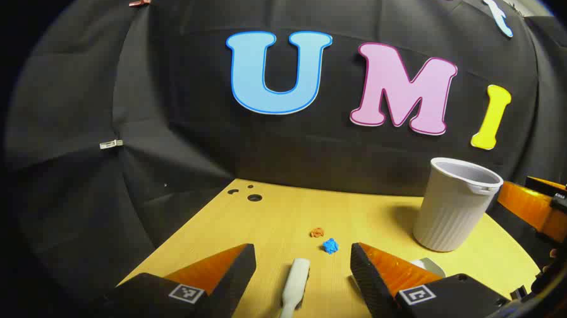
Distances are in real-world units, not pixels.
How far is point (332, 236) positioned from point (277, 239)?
13.2cm

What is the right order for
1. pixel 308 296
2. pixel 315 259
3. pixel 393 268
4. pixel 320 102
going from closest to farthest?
pixel 393 268, pixel 308 296, pixel 315 259, pixel 320 102

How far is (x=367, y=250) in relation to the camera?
0.122 m

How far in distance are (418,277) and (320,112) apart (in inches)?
20.71

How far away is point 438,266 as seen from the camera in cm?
26.7

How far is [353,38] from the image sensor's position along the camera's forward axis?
1.391 feet

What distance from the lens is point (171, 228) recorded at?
2.267 ft

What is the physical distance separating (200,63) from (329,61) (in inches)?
15.47

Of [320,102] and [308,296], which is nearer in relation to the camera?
[308,296]

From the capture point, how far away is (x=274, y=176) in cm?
68.7

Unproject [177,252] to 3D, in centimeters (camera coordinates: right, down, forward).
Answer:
(-24.3, 23.6, 36.5)

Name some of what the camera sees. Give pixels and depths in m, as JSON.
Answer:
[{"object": "garbage bin", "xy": [454, 204], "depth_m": 0.278}, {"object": "small broom", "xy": [291, 301], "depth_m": 0.229}, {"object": "desktop", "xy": [287, 212], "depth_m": 0.557}]

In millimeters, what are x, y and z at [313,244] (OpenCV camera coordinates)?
(65, 226, 427)

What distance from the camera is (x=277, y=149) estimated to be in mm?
633

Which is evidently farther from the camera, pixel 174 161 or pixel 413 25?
pixel 174 161

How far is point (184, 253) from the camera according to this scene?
363mm

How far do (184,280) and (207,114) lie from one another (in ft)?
2.029

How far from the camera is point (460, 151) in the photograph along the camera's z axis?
1.574 feet
